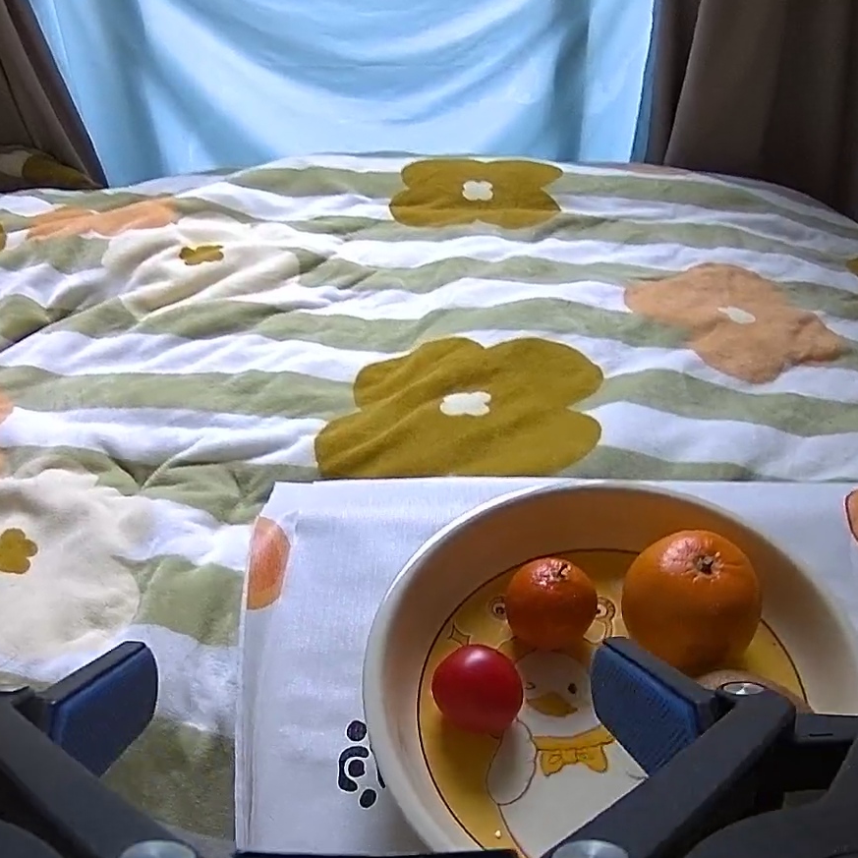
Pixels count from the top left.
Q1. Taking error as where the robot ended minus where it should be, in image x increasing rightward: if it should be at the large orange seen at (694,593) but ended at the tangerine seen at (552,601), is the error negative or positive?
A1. negative

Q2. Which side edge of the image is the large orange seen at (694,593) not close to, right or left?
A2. left

